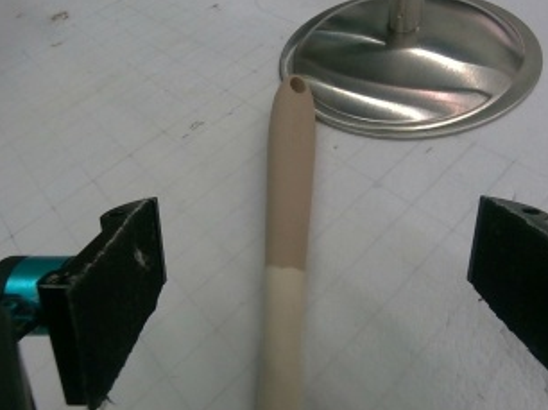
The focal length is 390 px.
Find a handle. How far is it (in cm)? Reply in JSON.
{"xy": [291, 196], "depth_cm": 17.0}
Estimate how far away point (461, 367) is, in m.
0.128
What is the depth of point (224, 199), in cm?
18.9
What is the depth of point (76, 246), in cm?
18.7
